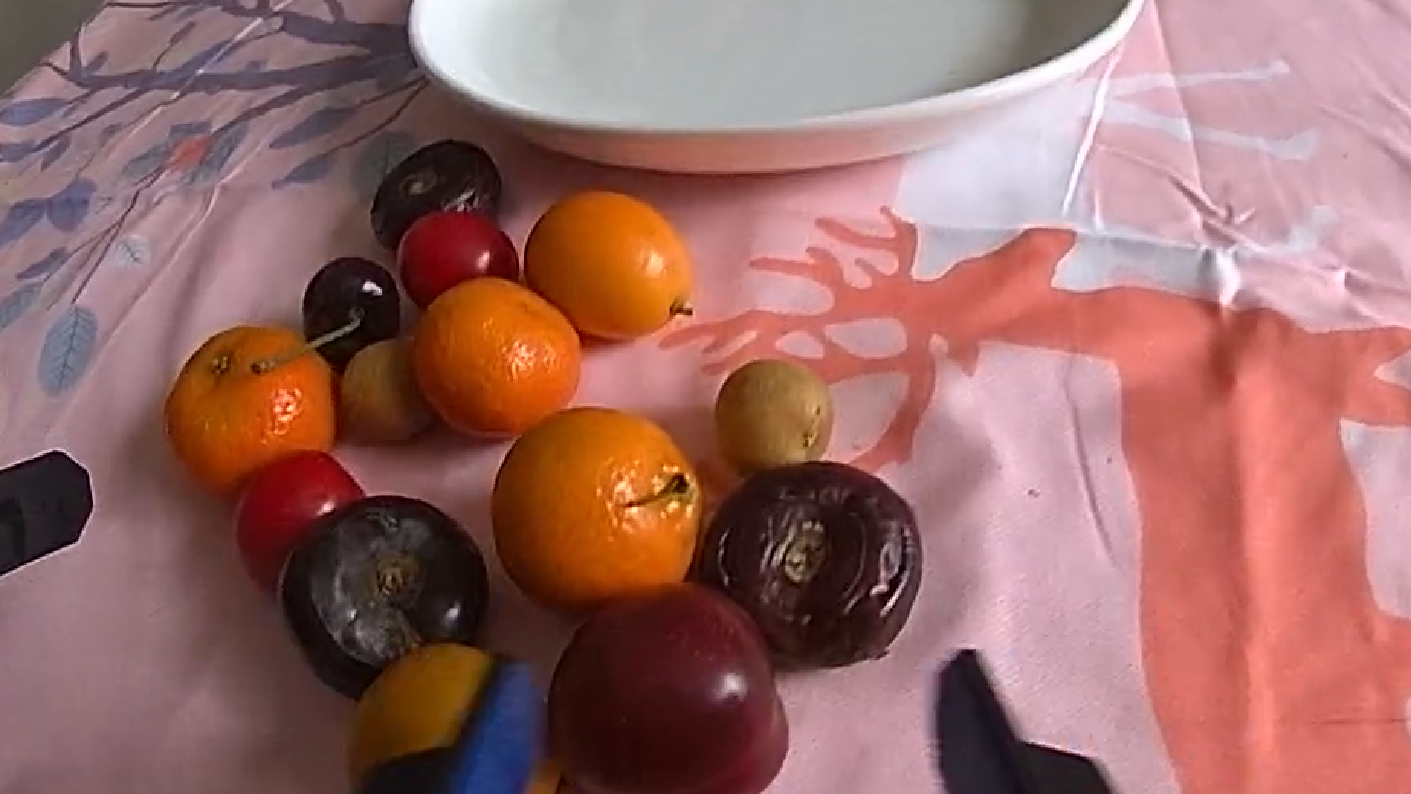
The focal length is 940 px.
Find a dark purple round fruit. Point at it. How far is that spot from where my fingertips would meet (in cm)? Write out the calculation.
Where the fingertips would meet: pixel (745, 695), depth: about 12.9 cm
Dark purple round fruit: pixel (813, 545), depth: about 16.9 cm
Forward = object depth - fingertip depth = 16.9 - 12.9 = 4.0 cm
Right of the fingertips: about 1.3 cm
Down from the fingertips: about -1.7 cm
Total distance = sqrt(forward^2 + right^2 + down^2) = sqrt(4.0^2 + 1.3^2 + (-1.7)^2) = 4.5 cm
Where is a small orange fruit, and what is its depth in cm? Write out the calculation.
Pixel: (600, 497)
Edge pixels: (494, 531), (696, 475)
Apparent span = sqrt((696 - 494)^2 + (531 - 475)^2) = 210 px
Real span: about 3.8 cm
Depth = focal length * real span / apparent span = 940 * 3.8 / 210 = 17.0 cm
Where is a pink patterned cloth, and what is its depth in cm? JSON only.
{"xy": [1330, 400], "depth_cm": 18.8}
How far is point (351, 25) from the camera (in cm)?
37.1
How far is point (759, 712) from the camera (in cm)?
14.1
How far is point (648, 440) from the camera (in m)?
0.170
